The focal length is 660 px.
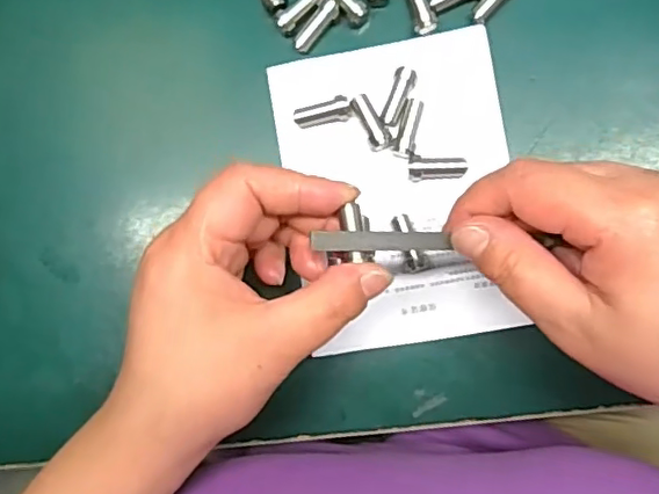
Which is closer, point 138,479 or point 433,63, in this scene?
point 138,479

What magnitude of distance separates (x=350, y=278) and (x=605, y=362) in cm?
9.0

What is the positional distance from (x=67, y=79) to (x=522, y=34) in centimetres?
22.0

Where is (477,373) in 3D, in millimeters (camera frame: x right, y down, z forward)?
(68, 58, 302)

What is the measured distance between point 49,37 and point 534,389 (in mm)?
285

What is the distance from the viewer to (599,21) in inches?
12.15

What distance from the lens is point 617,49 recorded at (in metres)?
0.307

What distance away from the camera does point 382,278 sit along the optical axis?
24.2 centimetres

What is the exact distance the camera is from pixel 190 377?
227mm

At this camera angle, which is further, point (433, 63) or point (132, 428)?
point (433, 63)

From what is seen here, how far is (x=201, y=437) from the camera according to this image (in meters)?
0.233

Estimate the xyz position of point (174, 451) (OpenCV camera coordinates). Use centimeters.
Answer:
(-5.5, 7.2, 23.3)

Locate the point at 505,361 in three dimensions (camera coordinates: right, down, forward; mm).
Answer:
(80, 52, 301)

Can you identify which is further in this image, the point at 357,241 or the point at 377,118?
the point at 377,118

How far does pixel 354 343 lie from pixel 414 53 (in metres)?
0.138

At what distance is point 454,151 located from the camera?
305mm

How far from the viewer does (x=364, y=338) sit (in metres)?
0.305

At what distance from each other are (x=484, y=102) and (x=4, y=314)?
254mm

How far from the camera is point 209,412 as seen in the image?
0.231m

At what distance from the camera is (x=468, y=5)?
1.013 ft
